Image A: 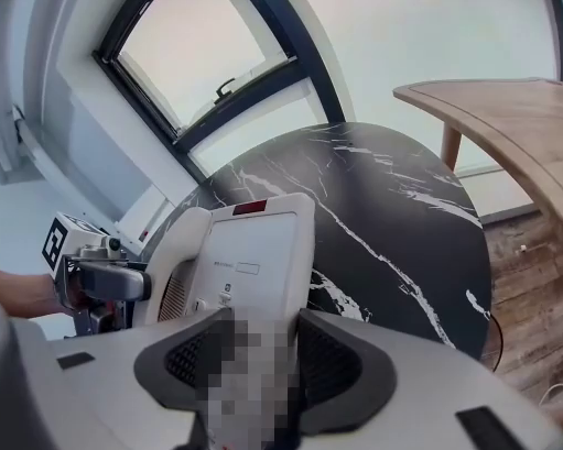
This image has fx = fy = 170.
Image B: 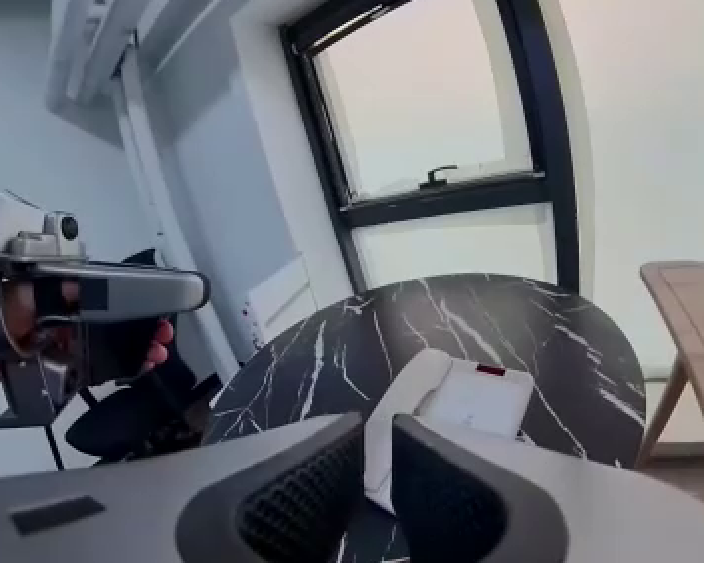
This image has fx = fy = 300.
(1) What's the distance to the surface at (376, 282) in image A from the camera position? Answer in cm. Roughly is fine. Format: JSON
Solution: {"result_cm": 12}
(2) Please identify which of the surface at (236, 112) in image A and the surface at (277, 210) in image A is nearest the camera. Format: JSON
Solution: {"result": "surface at (277, 210) in image A"}
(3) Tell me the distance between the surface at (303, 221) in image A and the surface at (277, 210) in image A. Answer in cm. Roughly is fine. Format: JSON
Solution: {"result_cm": 2}
